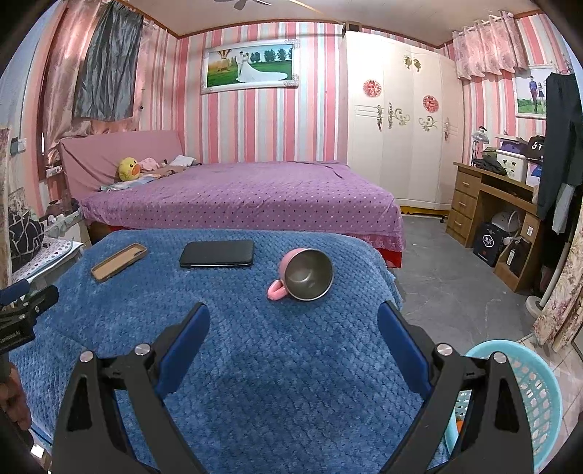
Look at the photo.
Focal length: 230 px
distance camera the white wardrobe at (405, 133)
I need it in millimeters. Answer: 2059
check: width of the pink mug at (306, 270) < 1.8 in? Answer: No.
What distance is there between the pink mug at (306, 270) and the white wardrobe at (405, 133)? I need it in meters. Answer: 2.427
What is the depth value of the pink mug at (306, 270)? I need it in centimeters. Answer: 35.5
